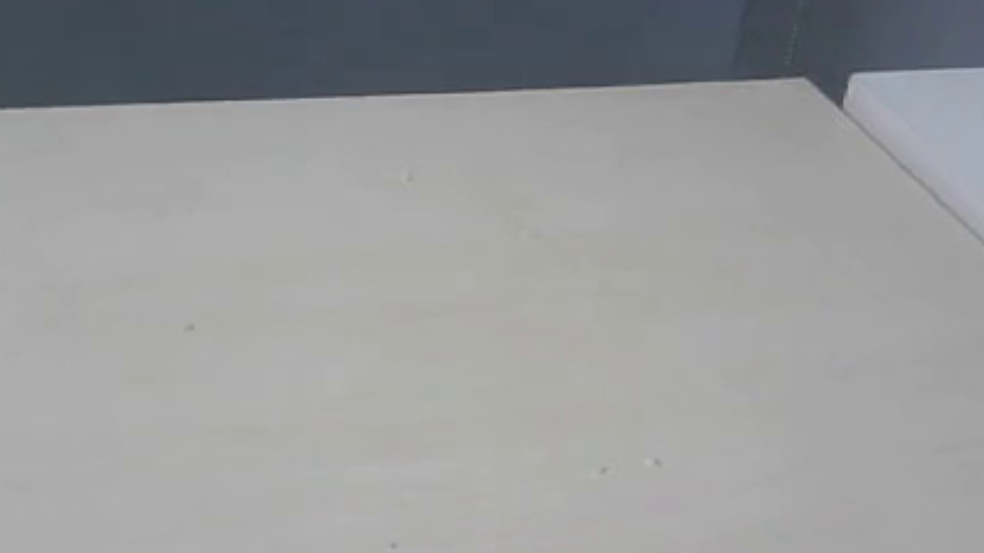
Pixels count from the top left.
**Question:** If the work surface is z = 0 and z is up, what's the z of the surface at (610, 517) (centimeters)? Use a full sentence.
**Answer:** Measured up from the work surface, the surface at (610, 517) is at 0.0 cm.

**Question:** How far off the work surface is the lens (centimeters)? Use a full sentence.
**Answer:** The camera is 27.0 cm above the work surface.

